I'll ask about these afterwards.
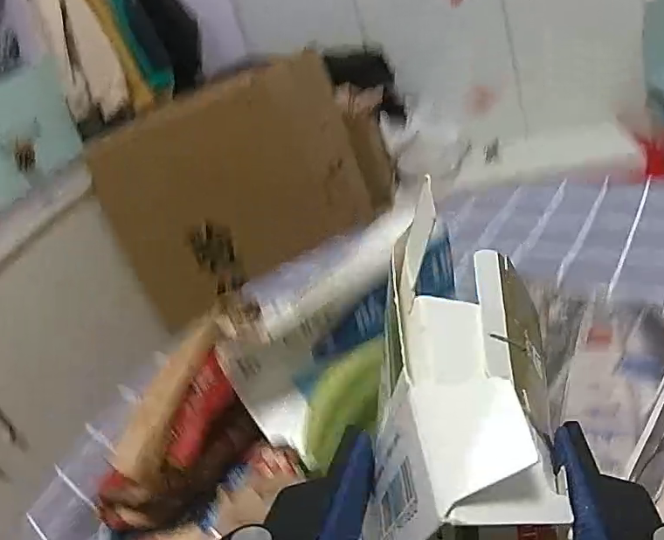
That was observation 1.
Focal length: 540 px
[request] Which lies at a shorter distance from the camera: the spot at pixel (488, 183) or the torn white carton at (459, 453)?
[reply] torn white carton at (459, 453)
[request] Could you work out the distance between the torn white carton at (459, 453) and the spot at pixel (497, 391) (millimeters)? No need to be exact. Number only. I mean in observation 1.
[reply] 18
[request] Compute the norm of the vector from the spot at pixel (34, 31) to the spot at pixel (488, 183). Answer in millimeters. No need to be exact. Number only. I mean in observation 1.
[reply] 1180
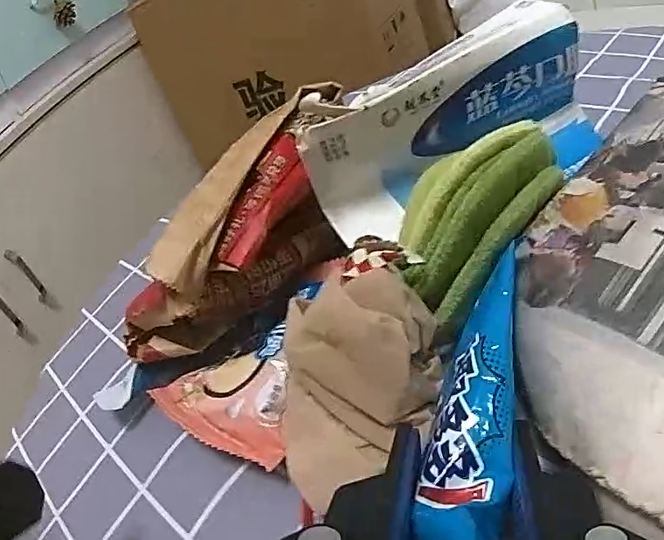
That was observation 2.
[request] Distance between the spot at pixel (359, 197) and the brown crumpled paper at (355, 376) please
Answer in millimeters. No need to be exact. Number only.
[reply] 80
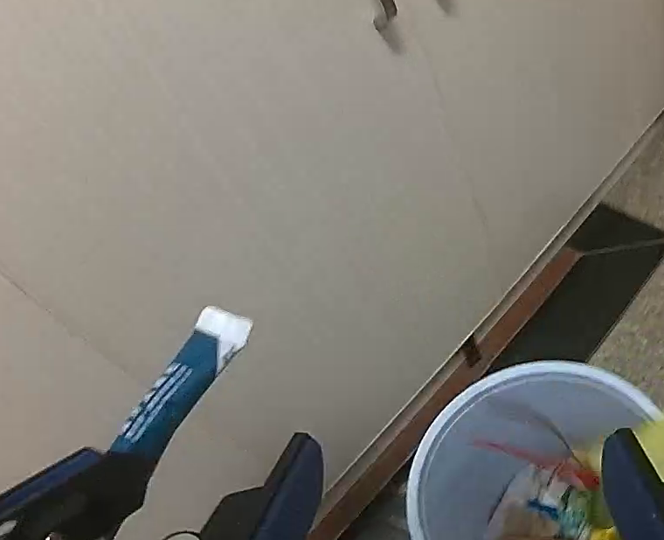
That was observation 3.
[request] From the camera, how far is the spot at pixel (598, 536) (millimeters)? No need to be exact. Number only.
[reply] 514
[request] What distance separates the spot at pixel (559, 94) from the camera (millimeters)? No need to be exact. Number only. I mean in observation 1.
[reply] 1397
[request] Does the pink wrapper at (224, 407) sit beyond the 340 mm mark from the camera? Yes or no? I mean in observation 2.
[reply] no
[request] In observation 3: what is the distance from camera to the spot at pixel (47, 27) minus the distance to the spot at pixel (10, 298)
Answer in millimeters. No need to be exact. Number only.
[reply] -59
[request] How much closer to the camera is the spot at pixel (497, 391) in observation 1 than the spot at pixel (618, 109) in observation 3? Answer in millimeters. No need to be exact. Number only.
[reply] 609
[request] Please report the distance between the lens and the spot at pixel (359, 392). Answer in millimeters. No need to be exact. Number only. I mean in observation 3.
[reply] 640
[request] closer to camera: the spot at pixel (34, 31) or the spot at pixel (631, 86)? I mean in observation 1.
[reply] spot at pixel (34, 31)
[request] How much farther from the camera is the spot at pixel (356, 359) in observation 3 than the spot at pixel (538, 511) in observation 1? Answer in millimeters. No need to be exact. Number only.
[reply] 521
